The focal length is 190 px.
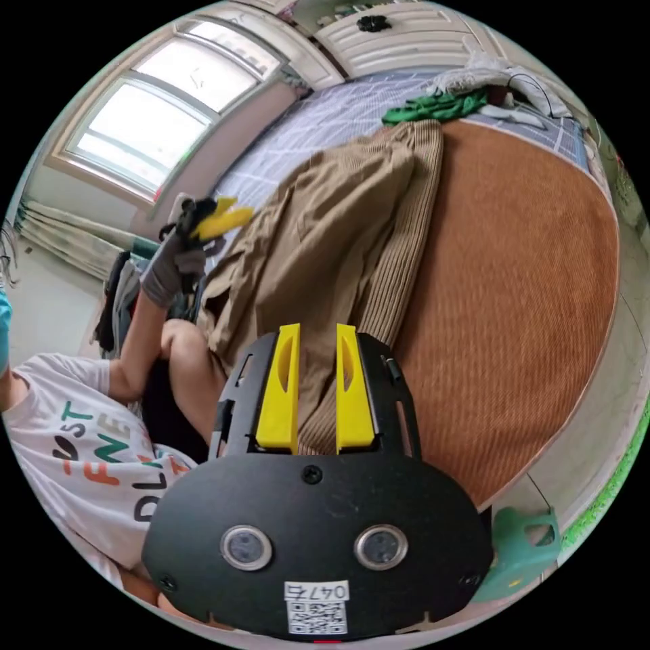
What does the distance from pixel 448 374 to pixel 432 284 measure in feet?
0.500

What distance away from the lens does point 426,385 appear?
0.265 meters

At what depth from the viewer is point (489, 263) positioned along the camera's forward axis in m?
0.242

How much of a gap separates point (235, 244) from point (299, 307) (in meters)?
0.526

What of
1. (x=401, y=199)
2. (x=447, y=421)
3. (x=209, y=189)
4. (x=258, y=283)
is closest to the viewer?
(x=447, y=421)

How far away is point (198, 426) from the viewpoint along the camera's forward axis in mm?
415

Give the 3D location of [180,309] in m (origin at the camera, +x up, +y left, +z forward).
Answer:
(0.110, 0.734, 0.787)

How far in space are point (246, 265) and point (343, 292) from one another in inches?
15.26

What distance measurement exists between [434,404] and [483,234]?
31.6cm

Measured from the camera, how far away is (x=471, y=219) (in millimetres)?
269

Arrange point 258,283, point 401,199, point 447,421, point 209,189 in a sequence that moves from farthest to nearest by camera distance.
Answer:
point 209,189 > point 258,283 > point 401,199 > point 447,421

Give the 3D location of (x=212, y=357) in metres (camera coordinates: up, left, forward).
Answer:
(-0.086, 0.379, 0.564)

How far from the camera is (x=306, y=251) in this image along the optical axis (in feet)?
1.119

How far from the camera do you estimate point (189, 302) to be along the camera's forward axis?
830 mm

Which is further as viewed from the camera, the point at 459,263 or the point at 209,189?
the point at 209,189

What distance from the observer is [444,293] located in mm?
279

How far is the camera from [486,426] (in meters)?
0.197

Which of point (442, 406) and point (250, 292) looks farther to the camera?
point (250, 292)

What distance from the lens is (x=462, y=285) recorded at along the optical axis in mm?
264

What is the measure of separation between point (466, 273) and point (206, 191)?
2.772 m

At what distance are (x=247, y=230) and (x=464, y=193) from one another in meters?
0.702

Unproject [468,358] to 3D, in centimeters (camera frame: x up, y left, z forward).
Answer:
(-4.0, -21.3, 23.9)

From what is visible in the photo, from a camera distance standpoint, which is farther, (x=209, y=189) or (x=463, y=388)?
(x=209, y=189)
